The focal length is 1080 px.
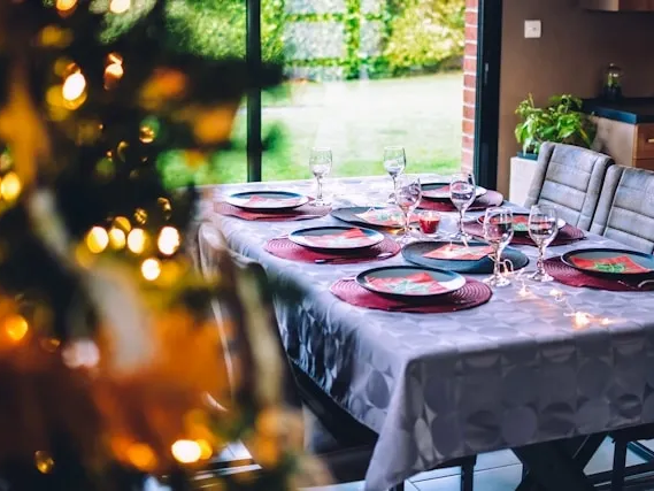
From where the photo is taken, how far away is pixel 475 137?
523cm

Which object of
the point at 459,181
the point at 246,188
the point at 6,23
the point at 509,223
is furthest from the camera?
the point at 246,188

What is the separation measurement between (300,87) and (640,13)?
16.0 feet

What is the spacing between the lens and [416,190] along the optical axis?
8.98 feet

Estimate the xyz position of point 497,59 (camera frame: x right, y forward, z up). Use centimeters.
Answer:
(81, 513, 89)

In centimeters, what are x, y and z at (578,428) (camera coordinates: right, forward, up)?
(49, 208, -35)

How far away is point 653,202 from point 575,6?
93.0 inches

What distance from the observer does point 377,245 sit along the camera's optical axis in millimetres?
2737

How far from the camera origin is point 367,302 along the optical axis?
222 centimetres

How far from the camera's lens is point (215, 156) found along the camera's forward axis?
0.79 m

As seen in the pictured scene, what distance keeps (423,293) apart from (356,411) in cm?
29

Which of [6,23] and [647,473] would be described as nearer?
[6,23]

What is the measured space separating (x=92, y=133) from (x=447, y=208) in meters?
2.47

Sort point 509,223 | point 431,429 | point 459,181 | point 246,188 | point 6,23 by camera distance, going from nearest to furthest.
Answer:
point 6,23 → point 431,429 → point 509,223 → point 459,181 → point 246,188

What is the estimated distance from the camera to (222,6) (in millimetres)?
770

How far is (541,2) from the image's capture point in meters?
5.10

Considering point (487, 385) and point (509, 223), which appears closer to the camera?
point (487, 385)

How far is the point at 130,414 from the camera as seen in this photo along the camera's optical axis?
30.5 inches

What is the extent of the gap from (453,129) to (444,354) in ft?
11.3

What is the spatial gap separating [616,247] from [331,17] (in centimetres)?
248

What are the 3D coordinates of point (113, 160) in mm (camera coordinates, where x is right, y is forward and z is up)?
(-156, 786, 62)

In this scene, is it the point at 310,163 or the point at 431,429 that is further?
the point at 310,163

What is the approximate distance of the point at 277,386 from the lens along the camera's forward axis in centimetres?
88
